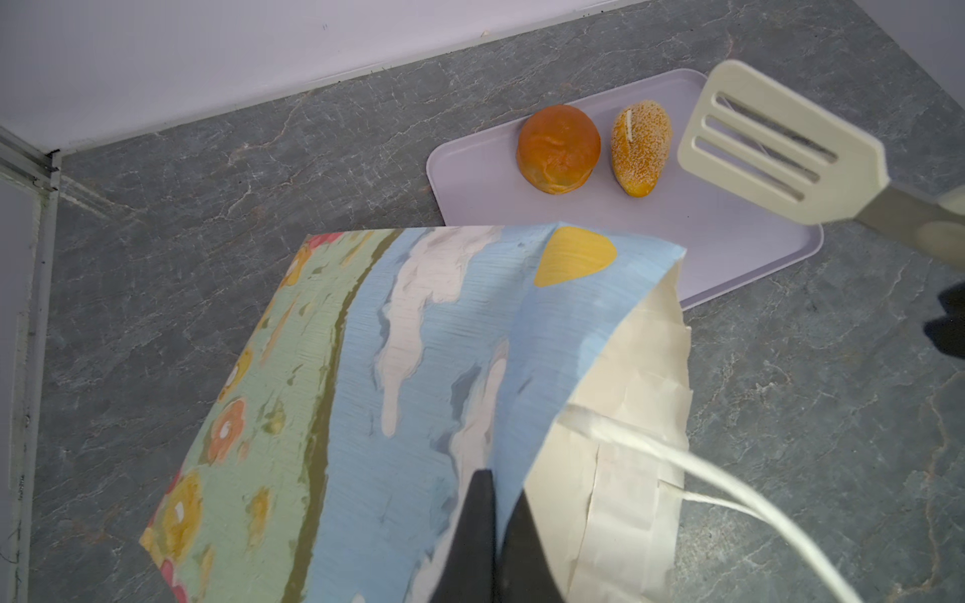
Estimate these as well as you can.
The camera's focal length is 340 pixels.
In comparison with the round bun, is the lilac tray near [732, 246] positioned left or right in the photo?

right

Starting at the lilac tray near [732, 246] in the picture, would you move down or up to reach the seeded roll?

up

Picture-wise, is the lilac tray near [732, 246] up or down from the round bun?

down

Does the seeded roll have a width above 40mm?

yes

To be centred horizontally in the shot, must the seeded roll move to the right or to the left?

left

